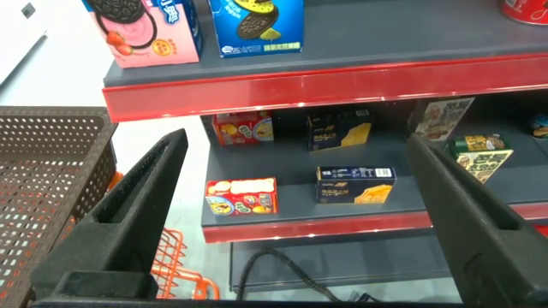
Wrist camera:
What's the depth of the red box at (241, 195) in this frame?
about 0.654 meters
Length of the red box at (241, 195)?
about 0.166 meters
